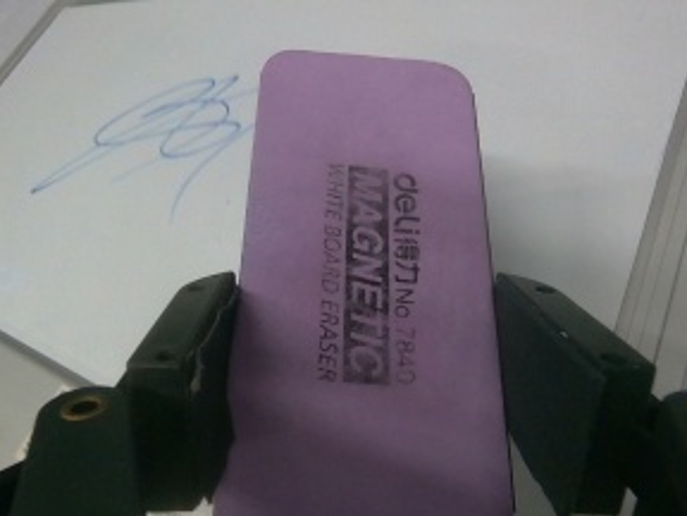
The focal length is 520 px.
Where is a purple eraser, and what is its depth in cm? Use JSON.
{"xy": [366, 488], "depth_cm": 8.3}
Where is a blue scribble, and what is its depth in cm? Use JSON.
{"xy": [180, 125], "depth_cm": 26.6}
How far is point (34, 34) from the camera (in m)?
0.40
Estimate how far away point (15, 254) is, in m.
0.27
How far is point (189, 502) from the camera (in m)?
0.07
